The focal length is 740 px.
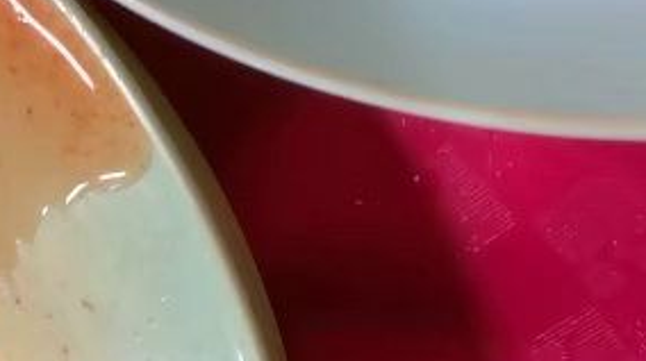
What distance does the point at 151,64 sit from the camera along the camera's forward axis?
97mm

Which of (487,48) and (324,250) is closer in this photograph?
(487,48)

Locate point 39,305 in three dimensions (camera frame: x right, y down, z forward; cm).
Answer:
(-4.2, 1.8, 10.6)

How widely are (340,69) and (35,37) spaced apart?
4.7 centimetres

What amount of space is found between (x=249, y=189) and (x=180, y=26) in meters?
0.029

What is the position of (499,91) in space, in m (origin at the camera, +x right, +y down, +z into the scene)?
(0.016, -0.008, 0.071)

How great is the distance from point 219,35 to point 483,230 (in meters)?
0.038

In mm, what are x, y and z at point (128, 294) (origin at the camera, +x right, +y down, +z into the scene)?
(-27, 16, 100)

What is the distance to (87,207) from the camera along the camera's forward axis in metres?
0.099

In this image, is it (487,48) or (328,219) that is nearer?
(487,48)

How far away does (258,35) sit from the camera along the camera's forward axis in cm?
7.4

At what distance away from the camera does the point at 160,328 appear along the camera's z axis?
0.099 meters

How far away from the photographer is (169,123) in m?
0.094

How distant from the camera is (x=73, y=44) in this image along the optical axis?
3.74 inches

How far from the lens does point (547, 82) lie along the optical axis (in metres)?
0.070

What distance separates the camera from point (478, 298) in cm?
9.1

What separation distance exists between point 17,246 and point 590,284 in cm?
7.8

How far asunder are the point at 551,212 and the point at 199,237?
1.69 inches

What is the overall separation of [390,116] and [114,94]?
35 mm

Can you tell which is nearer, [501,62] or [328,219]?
[501,62]

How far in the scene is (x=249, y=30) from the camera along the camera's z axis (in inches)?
2.93
